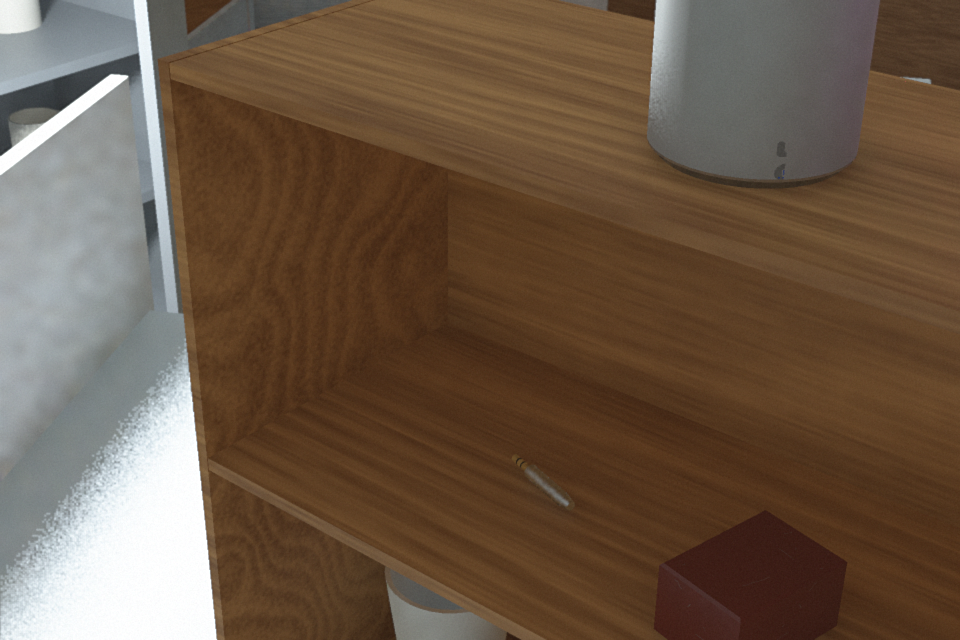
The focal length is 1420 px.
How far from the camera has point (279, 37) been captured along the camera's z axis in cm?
62.2

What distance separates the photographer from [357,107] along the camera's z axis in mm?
544

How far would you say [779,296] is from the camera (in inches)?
25.80

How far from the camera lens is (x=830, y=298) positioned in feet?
2.09

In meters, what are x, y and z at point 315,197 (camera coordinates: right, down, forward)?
(-0.080, -0.059, 0.685)

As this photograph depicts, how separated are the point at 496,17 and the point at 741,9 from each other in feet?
0.73

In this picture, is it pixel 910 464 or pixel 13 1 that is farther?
pixel 13 1

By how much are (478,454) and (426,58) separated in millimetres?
199

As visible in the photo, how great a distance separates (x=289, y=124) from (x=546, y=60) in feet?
0.43

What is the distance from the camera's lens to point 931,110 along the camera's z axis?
0.55 metres

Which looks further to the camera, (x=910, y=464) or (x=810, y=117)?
(x=910, y=464)

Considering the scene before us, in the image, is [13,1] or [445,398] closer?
[445,398]

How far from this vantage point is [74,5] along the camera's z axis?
221.9 centimetres

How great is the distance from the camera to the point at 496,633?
77.3cm

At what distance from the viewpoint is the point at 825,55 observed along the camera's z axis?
1.491 ft

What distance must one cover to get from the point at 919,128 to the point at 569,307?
0.25 meters

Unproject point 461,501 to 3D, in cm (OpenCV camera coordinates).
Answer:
(-0.9, 8.4, 65.3)
